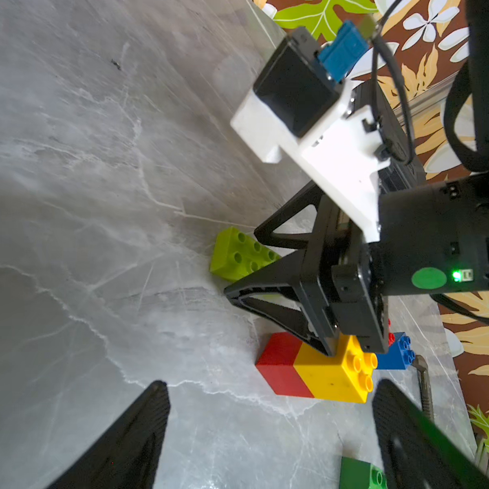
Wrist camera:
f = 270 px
Teleop check — nudging the hand 0.1 meters forward, would it still be short of the yellow brick? (Y/N)
N
Relative to my gripper, is the yellow brick on the left or the right?
I'd say right.
